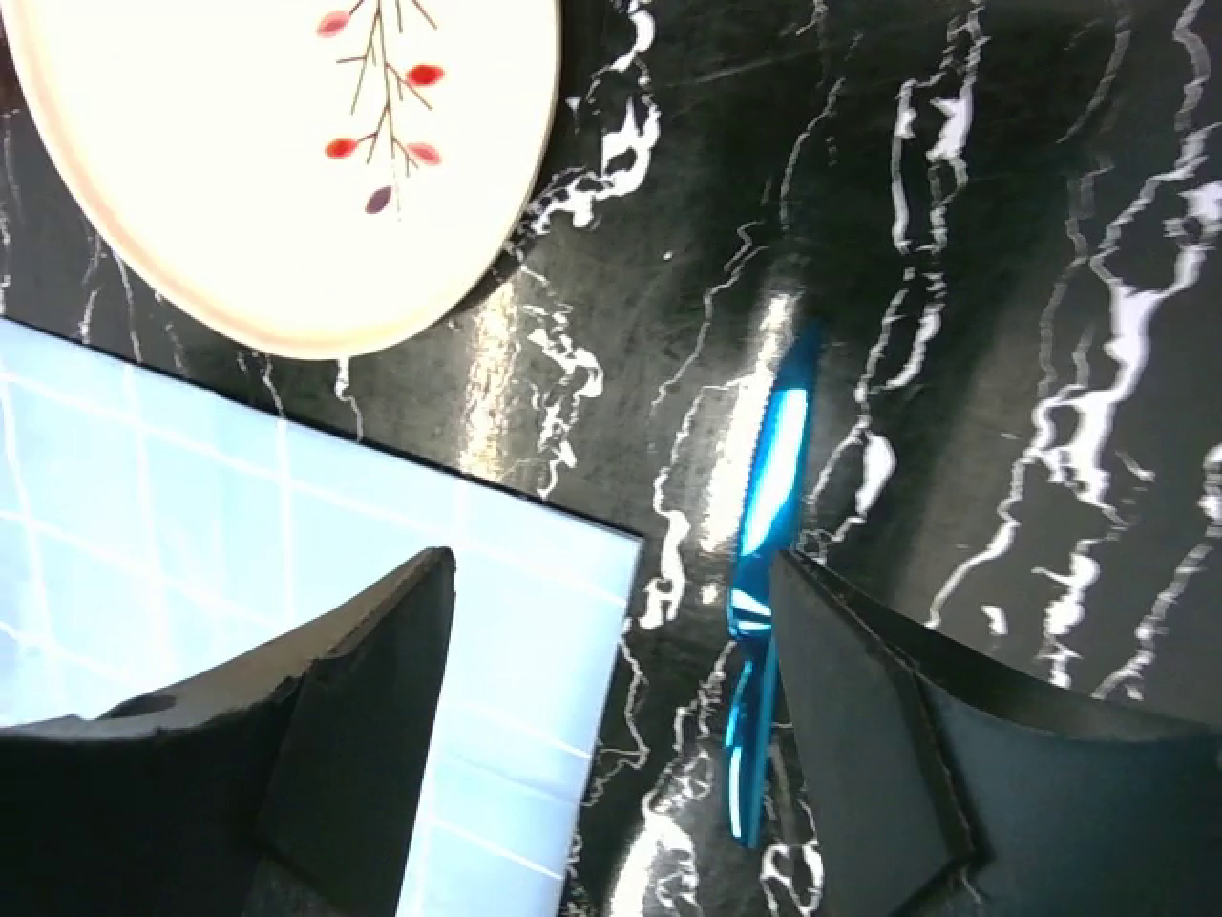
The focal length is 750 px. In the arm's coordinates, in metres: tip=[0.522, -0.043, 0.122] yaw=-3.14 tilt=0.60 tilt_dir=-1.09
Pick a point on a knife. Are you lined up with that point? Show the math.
Knife: at (774, 486)
Where the gripper would land, going straight down: (714, 414)
Gap right in the picture ≈ 0.021 m
Gap up in the picture ≈ -0.022 m
Picture right, in the arm's axes = (cos(yaw), sin(yaw)) = (cos(-3.14), sin(-3.14)) = (-1.000, -0.002)
Picture up, in the arm's axes = (-sin(yaw), cos(yaw)) = (0.002, -1.000)
Move = gap right × picture right + gap up × picture up = 0.021 × (-1.000, -0.002) + (-0.022) × (0.002, -1.000) = (-0.021, 0.022) m
Target = tip + move = (0.522, -0.043) + (-0.021, 0.022) = (0.501, -0.021) m
Distance to move = √((-0.021)² + 0.022²) = 0.030 m
Lined up (within 0.02 m)? 0.030 ≥ 0.02, so no
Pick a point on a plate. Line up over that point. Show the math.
Plate: at (312, 170)
Where the gripper would land, going straight down: (714, 414)
Gap right in the picture ≈ -0.141 m
Gap up in the picture ≈ 0.079 m
Picture right, in the arm's axes = (cos(yaw), sin(yaw)) = (cos(-3.14), sin(-3.14)) = (-1.000, -0.002)
Picture up, in the arm's axes = (-sin(yaw), cos(yaw)) = (0.002, -1.000)
Move = gap right × picture right + gap up × picture up = -0.141 × (-1.000, -0.002) + 0.079 × (0.002, -1.000) = (0.141, -0.079) m
Target = tip + move = (0.522, -0.043) + (0.141, -0.079) = (0.663, -0.122) m
Distance to move = √(0.141² + (-0.079)²) = 0.162 m
Lined up before the move (within 0.02 m)? 0.162 ≥ 0.02, so no
